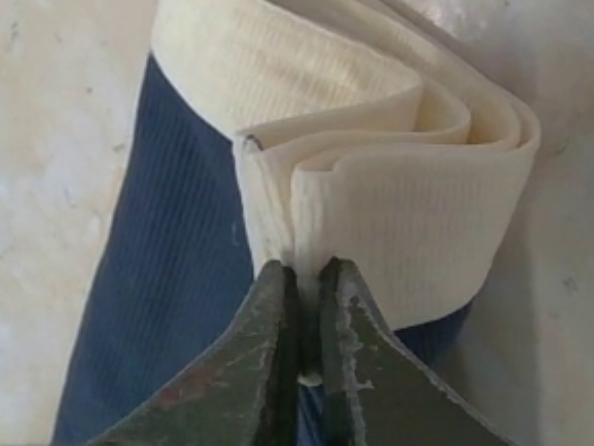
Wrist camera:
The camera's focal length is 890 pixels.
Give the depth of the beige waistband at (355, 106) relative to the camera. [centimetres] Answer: 16.6 centimetres or so.
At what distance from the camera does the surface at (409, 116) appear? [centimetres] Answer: Approximately 16.8 centimetres.
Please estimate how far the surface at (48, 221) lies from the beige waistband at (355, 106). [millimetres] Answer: Roughly 154 millimetres in a straight line.
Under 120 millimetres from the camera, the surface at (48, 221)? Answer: No.
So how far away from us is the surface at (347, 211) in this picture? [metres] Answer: The depth is 0.147 metres.
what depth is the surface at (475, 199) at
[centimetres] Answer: Roughly 16.2 centimetres.
